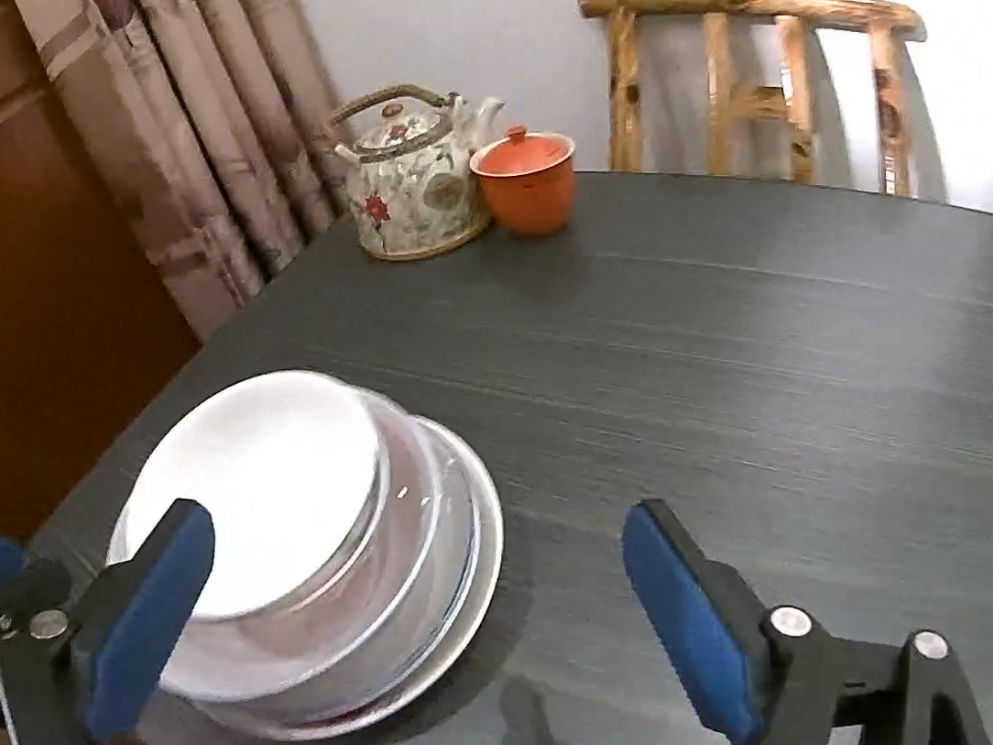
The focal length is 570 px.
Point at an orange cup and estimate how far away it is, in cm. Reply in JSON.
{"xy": [524, 172], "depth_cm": 41.6}
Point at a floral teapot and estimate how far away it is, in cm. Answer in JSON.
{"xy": [412, 189], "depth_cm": 45.8}
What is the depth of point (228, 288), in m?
0.881
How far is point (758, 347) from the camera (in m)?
0.303
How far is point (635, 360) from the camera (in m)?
0.328
